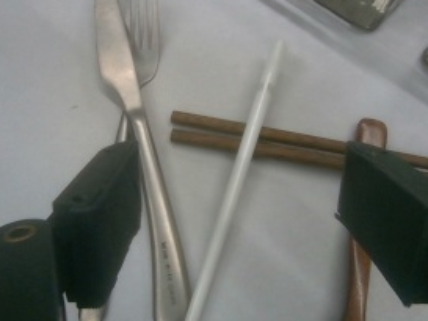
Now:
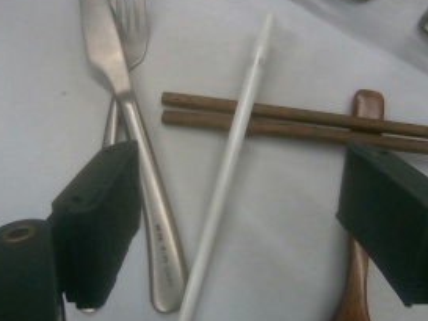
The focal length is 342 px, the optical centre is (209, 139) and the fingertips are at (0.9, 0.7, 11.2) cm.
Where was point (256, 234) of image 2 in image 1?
[260, 254]
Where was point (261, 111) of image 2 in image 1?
[268, 135]
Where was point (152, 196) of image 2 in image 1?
[159, 213]
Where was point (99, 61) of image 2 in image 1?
[111, 77]
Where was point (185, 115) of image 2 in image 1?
[194, 134]
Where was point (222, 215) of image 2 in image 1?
[227, 235]
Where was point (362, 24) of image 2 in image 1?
[368, 54]
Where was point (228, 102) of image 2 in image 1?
[235, 124]
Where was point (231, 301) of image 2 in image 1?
out of view
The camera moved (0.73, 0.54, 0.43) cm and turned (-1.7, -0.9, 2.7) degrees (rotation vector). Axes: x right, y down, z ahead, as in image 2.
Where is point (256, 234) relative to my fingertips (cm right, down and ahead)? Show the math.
In image 1: (260, 254)
Lens distortion: small
Without the rotation = (260, 254) rotated by (1.7, 0.9, -2.7) degrees = (270, 240)
Parallax in x = 270 - 256 = 14 px
Pixels from centre = 270 - 209 = 61 px
Depth = (focal length × move right - pixels from centre × move ahead) / parallax = (342 × 0.73 - 61 × 0.43) / 14 = (249.66 - 26.23) / 14 = 223.43 / 14 = 16.0 cm
Right of the camera = (x - centre x) × depth / focal length = (256 - 209) × 16.0 / 342 = 2.2 cm
Down from the camera = (y - centre y) × depth / focal length = (234 - 139) × 16.0 / 342 = 4.4 cm
Offset = (right, down, depth) - fingertips = (2.2, 4.4, 16.0) - (0.9, 0.7, 11.2) = (1.3, 3.7, 4.8) cm
Is that point where the fingertips would close? no
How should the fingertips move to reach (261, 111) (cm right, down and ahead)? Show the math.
In image 1: (268, 135)
Lens distortion: small
Without the rotation = (268, 135) rotated by (1.7, 0.9, -2.7) degrees = (273, 122)
Parallax in x = 273 - 261 = 12 px
Pixels from centre = 273 - 209 = 64 px
Depth = (focal length × move right - pixels from centre × move ahead) / parallax = (342 × 0.73 - 64 × 0.43) / 12 = (249.66 - 27.52) / 12 = 222.14 / 12 = 18.5 cm
Right of the camera = (x - centre x) × depth / focal length = (261 - 209) × 18.5 / 342 = 2.8 cm
Down from the camera = (y - centre y) × depth / focal length = (111 - 139) × 18.5 / 342 = -1.5 cm
Offset = (right, down, depth) - fingertips = (2.8, -1.5, 18.5) - (0.9, 0.7, 11.2) = (1.9, -2.2, 7.3) cm
Is that point where the fingertips would close? no
